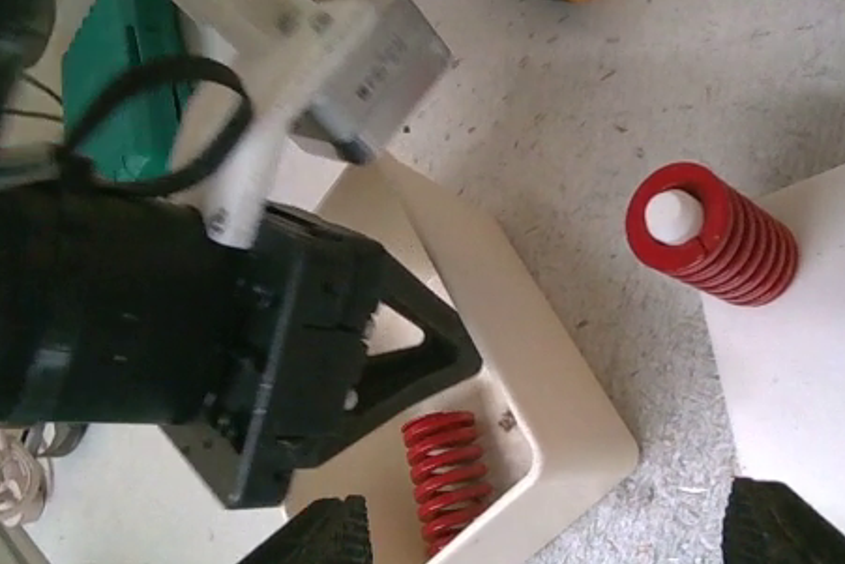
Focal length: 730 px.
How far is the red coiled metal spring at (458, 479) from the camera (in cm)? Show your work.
True size ≈ 2.8 cm
Edges: (415, 488), (486, 474)
Size in the image = √((486 − 415)² + (488 − 474)²) = 72 px
Depth = focal length × true size / size in the image = 730 × 2.8 / 72 = 28.4 cm
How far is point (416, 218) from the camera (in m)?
0.25
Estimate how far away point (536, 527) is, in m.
0.24
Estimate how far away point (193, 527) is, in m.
0.42
